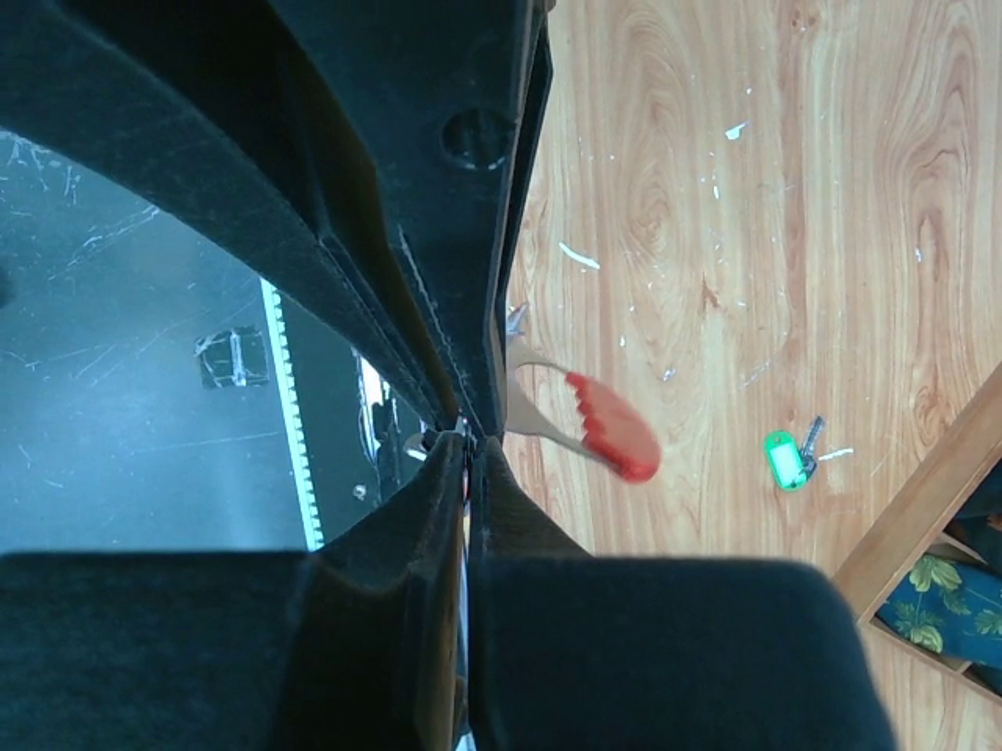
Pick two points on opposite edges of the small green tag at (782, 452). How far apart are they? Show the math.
Real span ~ 4.6 cm
Endpoints: (776, 431), (794, 488)
Span in the image = sqrt((794 - 776)**2 + (488 - 431)**2) = 60 px
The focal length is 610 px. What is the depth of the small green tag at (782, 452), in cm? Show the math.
Depth = focal length * real span / span in the image = 610 * 4.6 / 60 = 46.8 cm
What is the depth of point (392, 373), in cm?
10.9
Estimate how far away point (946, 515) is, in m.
0.419
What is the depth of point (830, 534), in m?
0.478
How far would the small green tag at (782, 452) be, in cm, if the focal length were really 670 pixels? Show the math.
Depth = focal length * real span / span in the image = 670 * 4.6 / 60 = 51.4 cm
